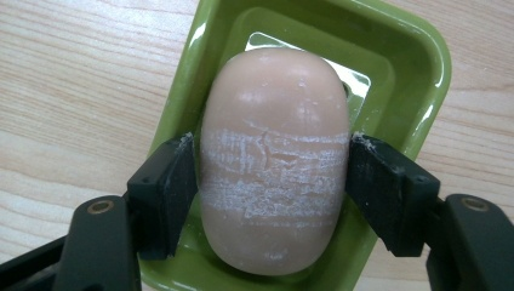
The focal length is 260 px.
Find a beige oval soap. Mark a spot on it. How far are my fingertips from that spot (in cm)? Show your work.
Where the fingertips would meet: pixel (277, 160), depth ≈ 11.2 cm
Beige oval soap: pixel (273, 142), depth ≈ 8.0 cm
Ahead = object depth − fingertip depth = 8.0 − 11.2 = -3.2 cm
Right of the fingertips ≈ -0.4 cm
Down from the fingertips ≈ -0.7 cm
Straight-line distance = √(ahead² + right² + down²) = √((-3.2)² + (-0.4)² + (-0.7)²) = 3.3 cm
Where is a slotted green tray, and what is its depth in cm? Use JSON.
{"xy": [384, 50], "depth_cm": 10.7}
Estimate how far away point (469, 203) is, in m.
0.064
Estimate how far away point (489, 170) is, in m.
0.133
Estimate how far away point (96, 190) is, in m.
0.130
